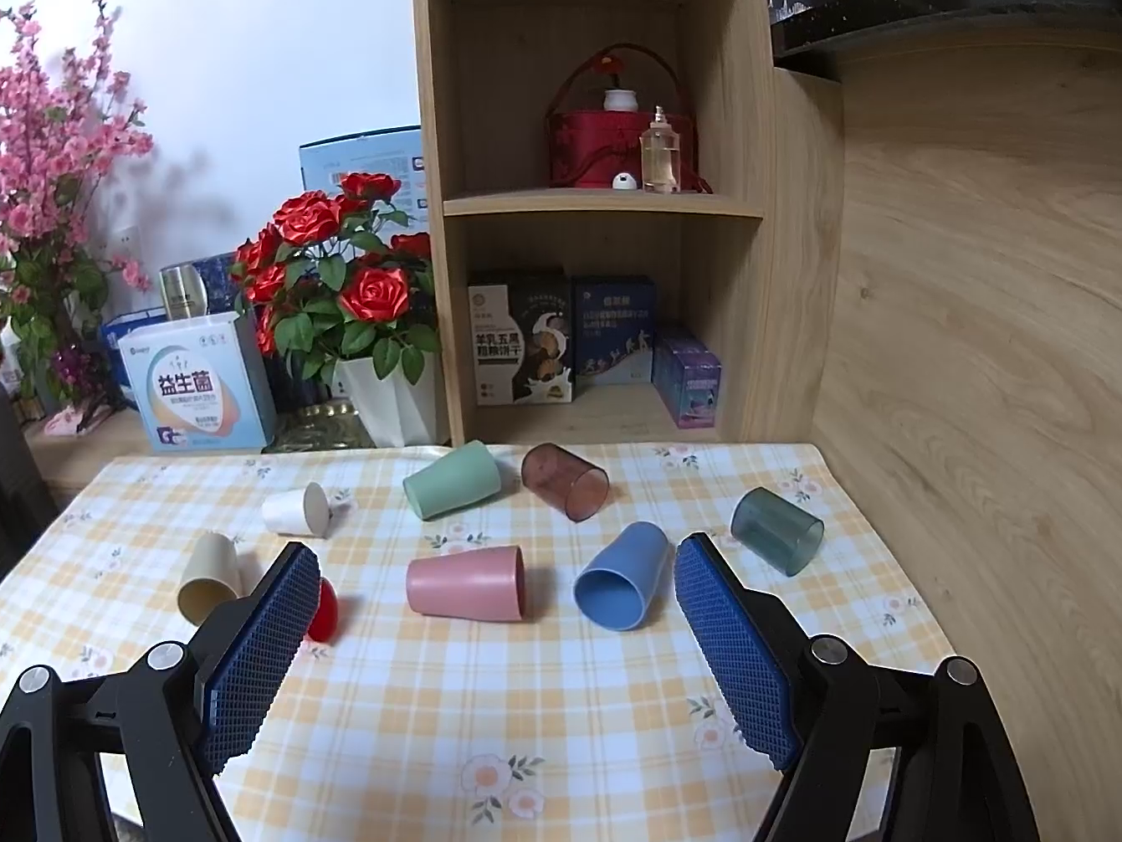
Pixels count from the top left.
Operator: Suppose a detector swapped the horizontal pixel positions of the beige cup located at (210, 578) and the blue cup located at (610, 605), with x growing rightward. Would the x-value it gives the beige cup located at (210, 578) be too large or too small?
Robot: too large
Operator: A cursor meant for the beige cup located at (210, 578) was placed on the pink cup located at (480, 586) by mistake. Which direction, as seen in this photo, corrects it: left or right?
Robot: left
